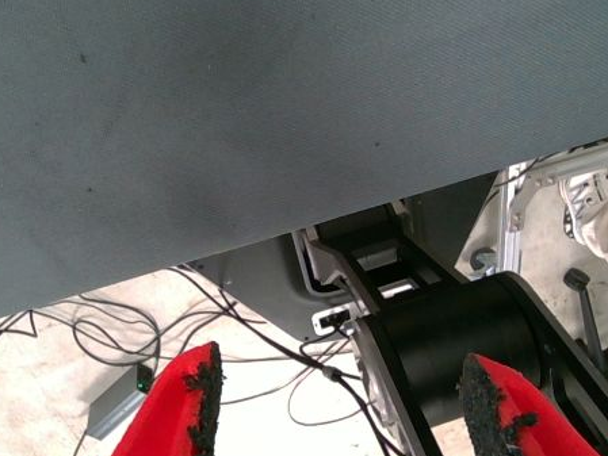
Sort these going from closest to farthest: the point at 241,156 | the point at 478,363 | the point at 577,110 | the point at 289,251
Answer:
the point at 478,363 → the point at 241,156 → the point at 577,110 → the point at 289,251

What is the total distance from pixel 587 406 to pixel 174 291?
3.234 ft

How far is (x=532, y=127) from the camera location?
21.1 centimetres

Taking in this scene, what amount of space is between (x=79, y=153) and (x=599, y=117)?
0.20 metres

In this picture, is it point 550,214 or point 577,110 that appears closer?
point 577,110

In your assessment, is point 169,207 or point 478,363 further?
point 169,207

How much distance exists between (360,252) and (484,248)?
650 mm

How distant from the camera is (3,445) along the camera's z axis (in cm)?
138.3

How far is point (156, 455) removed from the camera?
68 millimetres

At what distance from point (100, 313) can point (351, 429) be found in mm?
874

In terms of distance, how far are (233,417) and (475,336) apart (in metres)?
1.18

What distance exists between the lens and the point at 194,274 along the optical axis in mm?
1216

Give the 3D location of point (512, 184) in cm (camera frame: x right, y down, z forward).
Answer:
(45.6, -9.4, 116.2)

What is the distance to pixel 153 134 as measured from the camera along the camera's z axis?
0.582 feet

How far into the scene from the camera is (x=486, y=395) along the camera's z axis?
0.283 feet

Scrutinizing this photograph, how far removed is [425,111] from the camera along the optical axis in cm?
19.7

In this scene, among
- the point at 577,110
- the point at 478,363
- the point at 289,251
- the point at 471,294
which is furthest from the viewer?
the point at 289,251

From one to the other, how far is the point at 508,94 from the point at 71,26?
0.503ft

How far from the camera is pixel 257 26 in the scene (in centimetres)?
16.8

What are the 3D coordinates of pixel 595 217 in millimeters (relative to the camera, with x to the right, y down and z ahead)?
(733, -27, 1334)

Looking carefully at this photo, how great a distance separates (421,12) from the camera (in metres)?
0.18

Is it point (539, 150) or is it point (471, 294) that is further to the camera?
point (471, 294)

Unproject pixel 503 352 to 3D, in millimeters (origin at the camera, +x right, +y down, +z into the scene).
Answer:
(178, 112, 471)
